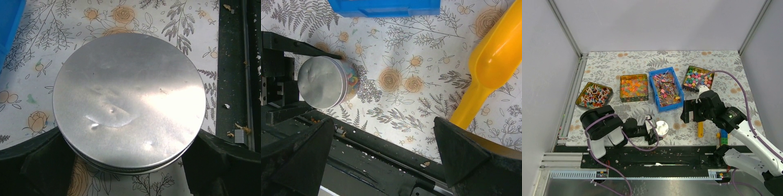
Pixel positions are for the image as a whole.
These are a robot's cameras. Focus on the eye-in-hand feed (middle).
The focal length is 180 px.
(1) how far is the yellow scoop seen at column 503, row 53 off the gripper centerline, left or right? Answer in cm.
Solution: right: 16.2cm
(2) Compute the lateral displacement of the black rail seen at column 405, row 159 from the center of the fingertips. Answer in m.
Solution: right: 0.043m
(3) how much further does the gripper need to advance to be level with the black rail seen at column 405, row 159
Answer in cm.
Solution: about 5.0cm
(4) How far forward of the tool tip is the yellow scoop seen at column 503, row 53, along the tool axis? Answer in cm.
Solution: about 11.9cm
